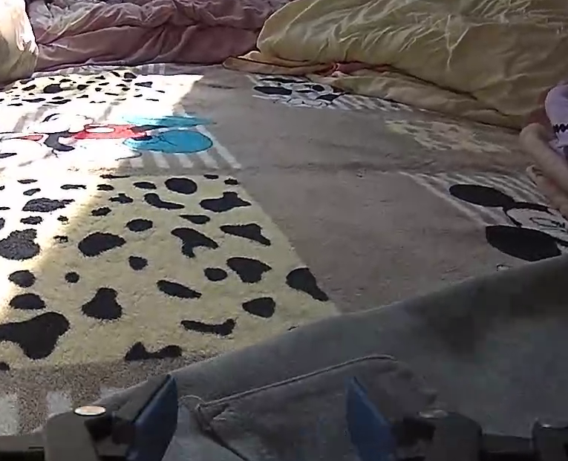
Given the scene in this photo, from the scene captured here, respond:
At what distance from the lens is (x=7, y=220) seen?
0.369 meters

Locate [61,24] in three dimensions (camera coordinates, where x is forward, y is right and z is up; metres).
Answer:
(1.051, -0.467, 0.443)

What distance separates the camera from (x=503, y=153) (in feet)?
2.207

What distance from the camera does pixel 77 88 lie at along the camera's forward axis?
32.60 inches

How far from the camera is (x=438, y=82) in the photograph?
907 millimetres

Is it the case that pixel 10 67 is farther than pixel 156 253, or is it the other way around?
pixel 10 67

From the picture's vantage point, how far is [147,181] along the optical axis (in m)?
0.467

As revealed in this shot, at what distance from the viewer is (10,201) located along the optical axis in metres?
0.405

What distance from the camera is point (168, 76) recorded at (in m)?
0.968

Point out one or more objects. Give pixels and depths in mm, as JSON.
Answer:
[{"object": "plush bed blanket", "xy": [83, 243], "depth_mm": 342}]

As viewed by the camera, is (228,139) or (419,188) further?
(228,139)

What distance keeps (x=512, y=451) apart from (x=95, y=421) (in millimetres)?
78

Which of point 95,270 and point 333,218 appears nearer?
point 95,270

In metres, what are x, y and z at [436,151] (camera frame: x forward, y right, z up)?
(0.643, 0.183, 0.096)

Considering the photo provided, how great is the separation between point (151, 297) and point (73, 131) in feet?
1.244

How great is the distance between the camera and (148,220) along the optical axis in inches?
15.14

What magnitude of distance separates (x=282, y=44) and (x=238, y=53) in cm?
14.1

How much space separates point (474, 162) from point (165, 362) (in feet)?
1.589
